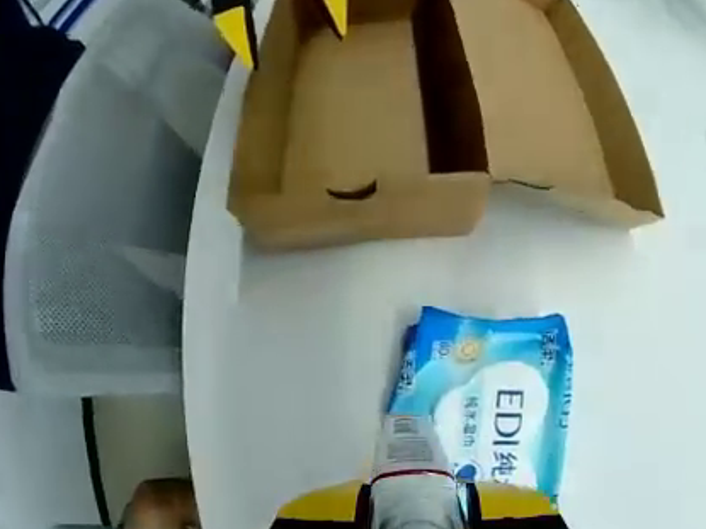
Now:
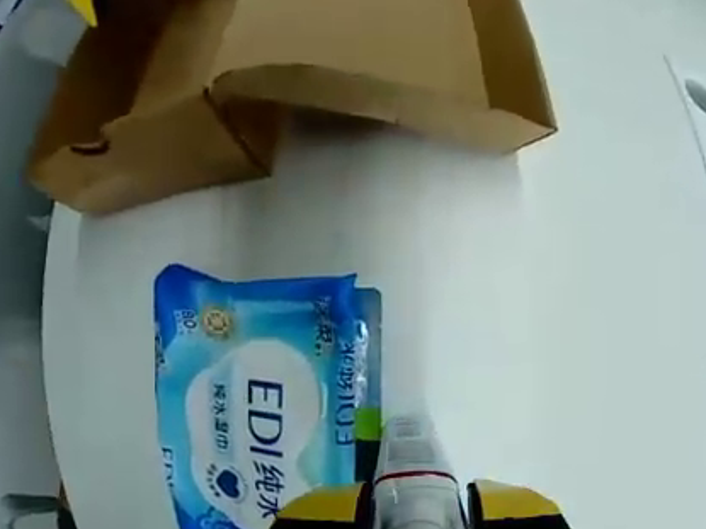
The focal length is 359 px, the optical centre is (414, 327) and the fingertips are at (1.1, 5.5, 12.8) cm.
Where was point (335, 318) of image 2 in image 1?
[560, 344]
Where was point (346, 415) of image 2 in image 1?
[567, 409]
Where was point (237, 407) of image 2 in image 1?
[487, 411]
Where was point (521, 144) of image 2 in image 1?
[638, 225]
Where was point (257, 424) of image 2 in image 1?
[502, 422]
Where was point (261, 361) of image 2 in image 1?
[507, 376]
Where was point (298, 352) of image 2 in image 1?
[533, 369]
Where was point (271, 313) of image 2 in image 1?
[515, 342]
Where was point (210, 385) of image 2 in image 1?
[463, 398]
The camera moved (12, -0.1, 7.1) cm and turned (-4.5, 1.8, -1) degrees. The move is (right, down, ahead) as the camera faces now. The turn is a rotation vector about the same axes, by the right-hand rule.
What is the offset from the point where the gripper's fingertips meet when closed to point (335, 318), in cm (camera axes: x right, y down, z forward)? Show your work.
In image 1: (560, 344)
Lens distortion: small
Corrected for the turn = (560, 344) rotated by (4.5, -1.8, 1) degrees = (547, 318)
Parallax in x = 547 − 335 = 212 px
Pixels from centre = 547 − 414 = 133 px
Depth = (focal length × move right − pixels from centre × move ahead) / parallax = (359 × 12 − 133 × 7.1) / 212 = (4308 − 944.3) / 212 = 3363.7 / 212 = 15.9 cm
Right of the camera = (x − centre x) × depth / focal length = (335 − 414) × 15.9 / 359 = -3.5 cm
Down from the camera = (y − centre y) × depth / focal length = (318 − 327) × 15.9 / 359 = -0.4 cm
Offset = (right, down, depth) − fingertips = (-3.5, -0.4, 15.9) − (1.1, 5.5, 12.8) = (-4.6, -5.9, 3.1) cm
Would the fingertips close on that exact spot? no
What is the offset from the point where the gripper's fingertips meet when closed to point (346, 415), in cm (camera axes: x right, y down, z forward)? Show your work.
In image 1: (567, 409)
Lens distortion: too large to triangulate
Depth by eye ≈ 15.0 cm
Right of the camera ≈ -3.0 cm
Down from the camera ≈ 3.8 cm
Offset = (right, down, depth) − fingertips = (-3.0, 3.8, 15.0) − (1.1, 5.5, 12.8) = (-4.1, -1.7, 2.2) cm
Would the fingertips close on that exact spot? no
